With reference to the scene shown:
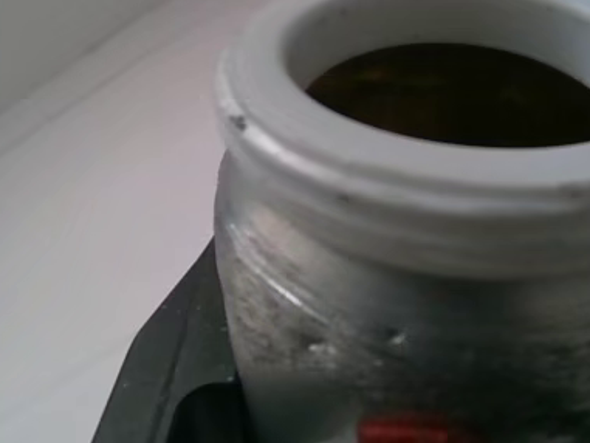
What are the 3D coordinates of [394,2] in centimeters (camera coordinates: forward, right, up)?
(6.2, 1.0, 2.3)

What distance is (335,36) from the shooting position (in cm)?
6.3

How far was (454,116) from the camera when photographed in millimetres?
69

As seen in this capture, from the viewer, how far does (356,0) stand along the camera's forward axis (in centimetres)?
6.1

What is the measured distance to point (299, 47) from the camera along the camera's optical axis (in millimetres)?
60

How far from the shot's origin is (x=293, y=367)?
0.192 ft

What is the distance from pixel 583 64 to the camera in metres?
0.060

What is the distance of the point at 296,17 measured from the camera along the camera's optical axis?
0.060 metres

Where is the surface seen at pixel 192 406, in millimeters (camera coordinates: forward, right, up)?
(63, -10, -18)

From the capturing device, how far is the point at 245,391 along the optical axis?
6.5 centimetres

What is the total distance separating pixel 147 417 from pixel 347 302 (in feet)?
0.077

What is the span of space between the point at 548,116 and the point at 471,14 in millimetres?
15

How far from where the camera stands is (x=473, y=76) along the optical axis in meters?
0.066

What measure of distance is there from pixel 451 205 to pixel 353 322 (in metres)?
0.013

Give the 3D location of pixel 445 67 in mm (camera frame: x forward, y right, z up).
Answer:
(66, 17, 17)
